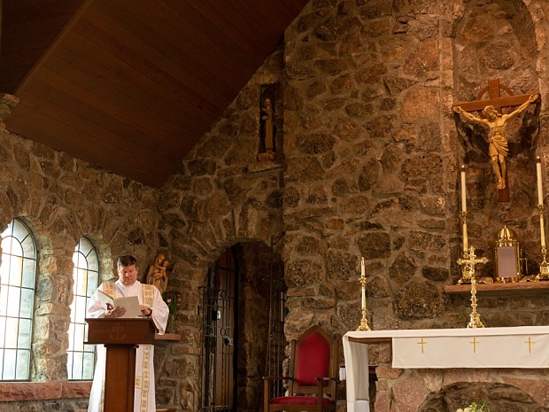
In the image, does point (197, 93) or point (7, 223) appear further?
point (197, 93)

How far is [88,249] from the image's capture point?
25.2 feet

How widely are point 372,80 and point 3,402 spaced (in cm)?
442

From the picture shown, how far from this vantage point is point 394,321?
22.8 ft

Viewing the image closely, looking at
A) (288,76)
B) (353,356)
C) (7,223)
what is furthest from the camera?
(288,76)

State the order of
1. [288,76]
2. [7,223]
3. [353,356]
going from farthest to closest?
[288,76] > [7,223] > [353,356]

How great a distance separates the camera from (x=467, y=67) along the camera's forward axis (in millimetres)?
7466

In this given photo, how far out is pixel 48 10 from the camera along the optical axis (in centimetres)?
628

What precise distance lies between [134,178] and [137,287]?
275 cm

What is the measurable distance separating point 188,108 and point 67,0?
1998mm

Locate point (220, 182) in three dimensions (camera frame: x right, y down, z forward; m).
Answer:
(-0.59, -0.25, 8.24)

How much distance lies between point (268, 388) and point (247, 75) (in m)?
3.35

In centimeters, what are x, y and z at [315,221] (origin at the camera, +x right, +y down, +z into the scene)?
(40, 15, 747)

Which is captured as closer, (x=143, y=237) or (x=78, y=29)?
(x=78, y=29)

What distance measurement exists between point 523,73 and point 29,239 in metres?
4.87

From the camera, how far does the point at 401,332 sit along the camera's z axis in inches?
200

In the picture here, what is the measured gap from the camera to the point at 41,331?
6.75 m

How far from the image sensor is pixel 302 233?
7.49m

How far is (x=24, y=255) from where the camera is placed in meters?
6.83

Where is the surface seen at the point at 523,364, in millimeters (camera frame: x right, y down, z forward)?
(1527, 971, 4674)

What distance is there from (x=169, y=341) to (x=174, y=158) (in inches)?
77.9

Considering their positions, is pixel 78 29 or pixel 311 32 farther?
pixel 311 32

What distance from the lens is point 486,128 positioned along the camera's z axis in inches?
280
